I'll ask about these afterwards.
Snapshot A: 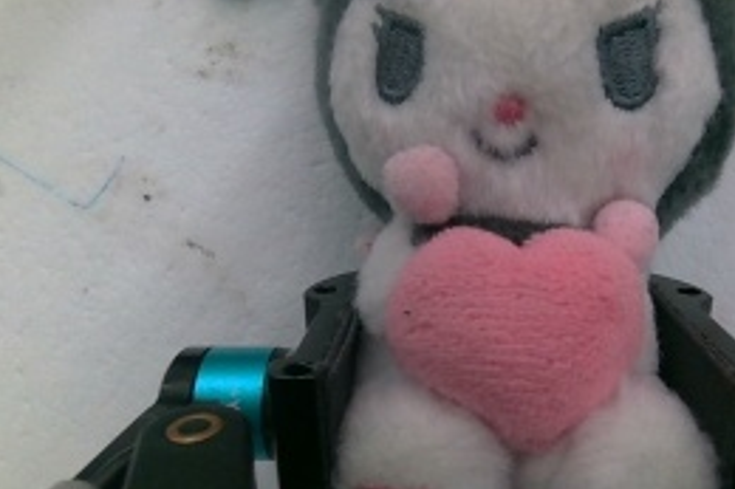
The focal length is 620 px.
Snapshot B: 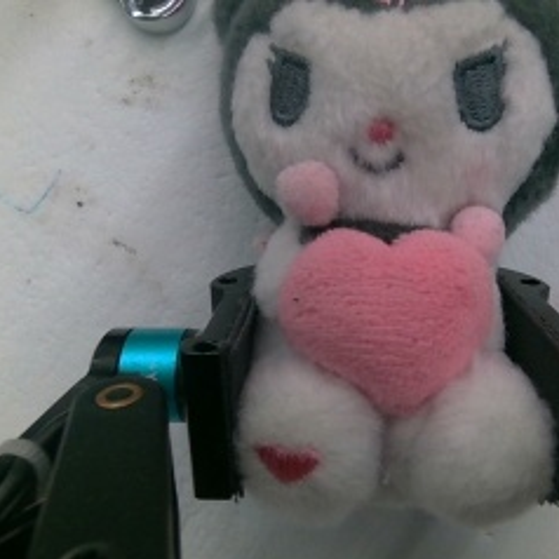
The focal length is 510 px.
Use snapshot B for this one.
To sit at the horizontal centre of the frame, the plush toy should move left.
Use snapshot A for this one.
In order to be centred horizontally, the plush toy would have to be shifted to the left.
